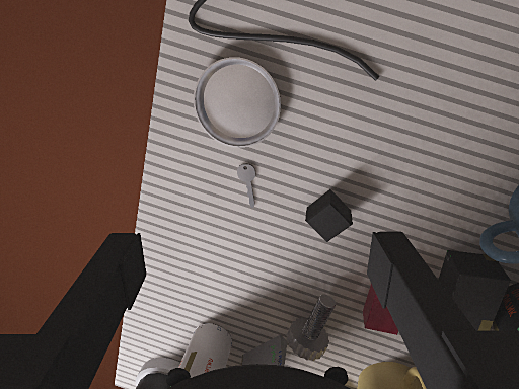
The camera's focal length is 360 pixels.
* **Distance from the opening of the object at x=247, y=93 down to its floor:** 1 cm
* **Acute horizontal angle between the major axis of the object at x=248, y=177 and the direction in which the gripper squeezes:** 82°
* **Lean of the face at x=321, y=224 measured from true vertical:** 90°
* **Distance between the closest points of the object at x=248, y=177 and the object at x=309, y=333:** 12 cm
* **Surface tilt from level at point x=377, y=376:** 83°
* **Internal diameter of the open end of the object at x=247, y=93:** 8 cm
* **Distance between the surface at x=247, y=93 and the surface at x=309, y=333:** 27 cm
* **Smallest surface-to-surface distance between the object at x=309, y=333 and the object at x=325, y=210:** 8 cm
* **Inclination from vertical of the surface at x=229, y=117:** 90°
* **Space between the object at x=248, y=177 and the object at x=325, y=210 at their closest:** 5 cm
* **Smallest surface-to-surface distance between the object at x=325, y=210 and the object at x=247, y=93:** 8 cm
